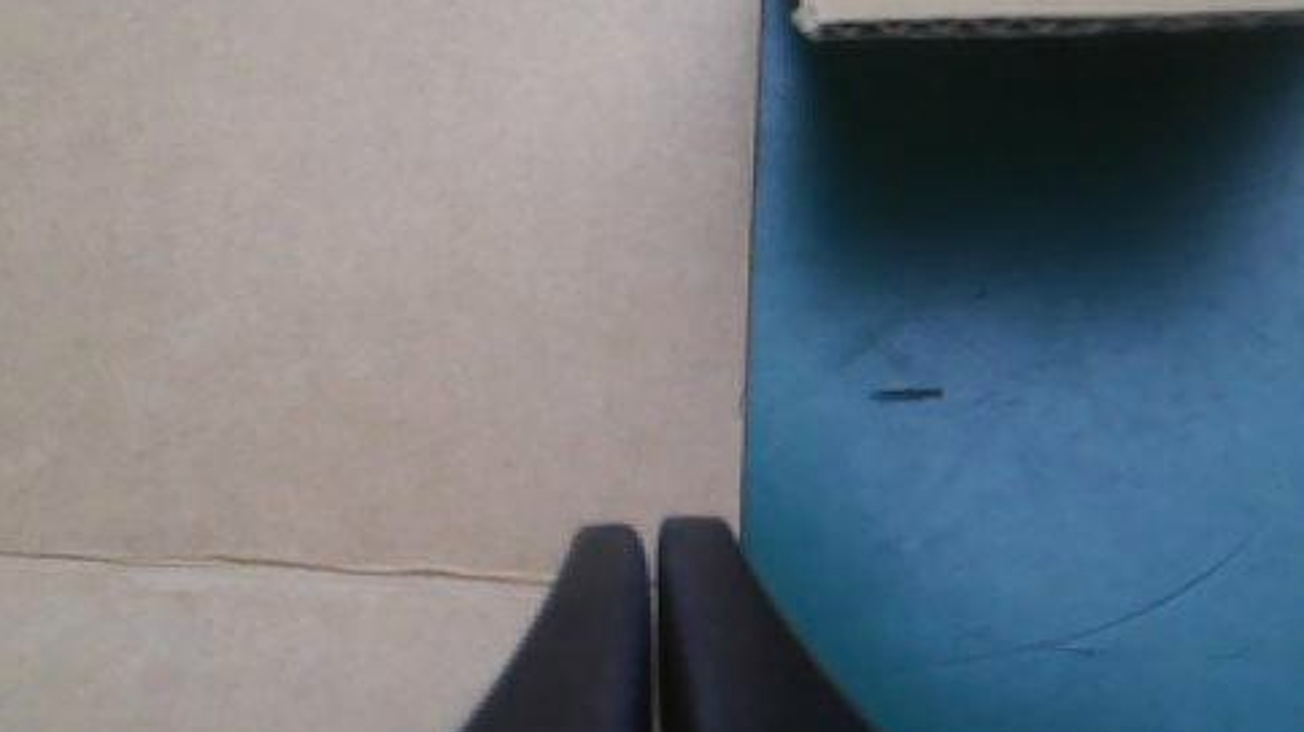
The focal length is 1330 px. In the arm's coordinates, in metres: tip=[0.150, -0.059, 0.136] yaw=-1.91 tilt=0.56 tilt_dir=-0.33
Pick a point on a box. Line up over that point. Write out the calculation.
Box: pixel (271, 230)
Where the gripper would land: (654, 592)
Gap right in the image ~ -0.055 m
Gap up in the image ~ 0.053 m
Image right, in the arm's axes = (cos(yaw), sin(yaw)) = (cos(-1.91), sin(-1.91)) = (-0.333, -0.943)
Image up, in the arm's axes = (-sin(yaw), cos(yaw)) = (0.943, -0.333)
Move = gap right * image right + gap up * image up = -0.055 * (-0.333, -0.943) + 0.053 * (0.943, -0.333) = (0.068, 0.034) m
New position = tip + move = (0.150, -0.059) + (0.068, 0.034) = (0.218, -0.025) m
Length of the move = sqrt(0.068**2 + 0.034**2) = 0.076 m
Lined up already (within 0.02 m)? 0.076 >= 0.02, so no
